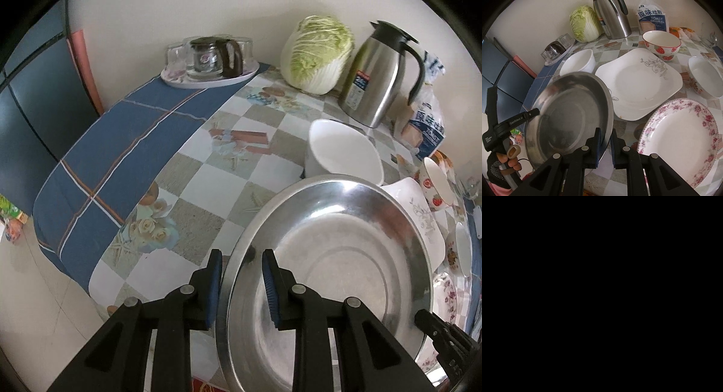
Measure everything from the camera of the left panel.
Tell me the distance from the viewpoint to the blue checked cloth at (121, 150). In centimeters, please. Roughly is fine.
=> Its depth is about 26 cm.
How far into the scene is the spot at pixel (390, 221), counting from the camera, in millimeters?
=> Estimated at 148 mm.
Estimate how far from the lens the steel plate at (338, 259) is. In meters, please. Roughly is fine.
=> Looks like 0.14 m.
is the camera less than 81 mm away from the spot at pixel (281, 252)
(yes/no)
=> No
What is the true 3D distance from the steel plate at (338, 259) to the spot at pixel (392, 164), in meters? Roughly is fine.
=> About 0.29 m.
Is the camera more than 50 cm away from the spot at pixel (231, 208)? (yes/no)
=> No
